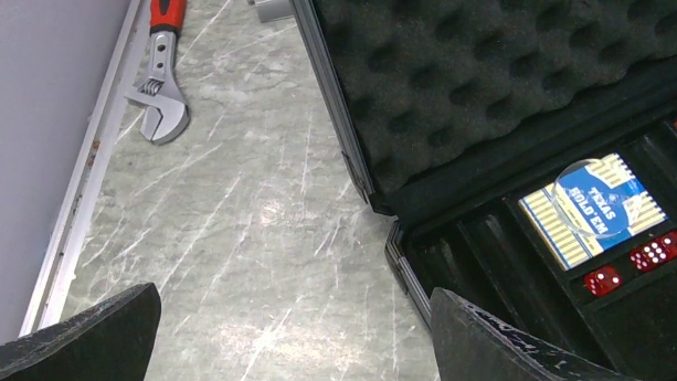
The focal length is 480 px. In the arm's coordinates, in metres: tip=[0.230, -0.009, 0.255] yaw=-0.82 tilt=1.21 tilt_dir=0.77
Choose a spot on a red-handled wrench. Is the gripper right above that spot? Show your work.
Red-handled wrench: at (156, 94)
Spot straight below the gripper: (324, 361)
Error right in the image ≈ -0.164 m
Error up in the image ≈ 0.253 m
Image right, in the arm's axes = (cos(yaw), sin(yaw)) = (cos(-0.82), sin(-0.82)) = (0.682, -0.731)
Image up, in the arm's axes = (-sin(yaw), cos(yaw)) = (0.731, 0.682)
Move = error right · image right + error up · image up = -0.164 · (0.682, -0.731) + 0.253 · (0.731, 0.682) = (0.073, 0.292) m
Goal = tip + move = (0.230, -0.009) + (0.073, 0.292) = (0.303, 0.283) m
Distance to move = √(0.073² + 0.292²) = 0.301 m
Lined up (within 0.02 m)? 0.301 ≥ 0.02, so no
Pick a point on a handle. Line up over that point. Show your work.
Handle: at (162, 12)
Spot straight below the gripper: (324, 361)
Error right in the image ≈ -0.164 m
Error up in the image ≈ 0.342 m
Image right, in the arm's axes = (cos(yaw), sin(yaw)) = (cos(-0.82), sin(-0.82)) = (0.682, -0.731)
Image up, in the arm's axes = (-sin(yaw), cos(yaw)) = (0.731, 0.682)
Move = error right · image right + error up · image up = -0.164 · (0.682, -0.731) + 0.342 · (0.731, 0.682) = (0.138, 0.353) m
Goal = tip + move = (0.230, -0.009) + (0.138, 0.353) = (0.368, 0.344) m
Distance to move = √(0.138² + 0.353²) = 0.379 m
Lined up already (within 0.02 m)? 0.379 ≥ 0.02, so no
